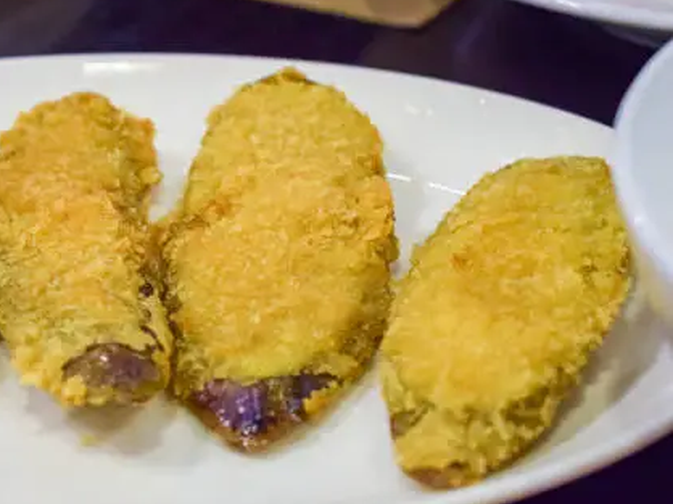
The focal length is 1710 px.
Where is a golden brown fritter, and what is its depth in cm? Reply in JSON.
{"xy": [279, 260], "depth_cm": 41.1}
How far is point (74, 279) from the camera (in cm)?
40.6
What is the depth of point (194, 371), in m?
0.39
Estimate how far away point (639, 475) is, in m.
0.37
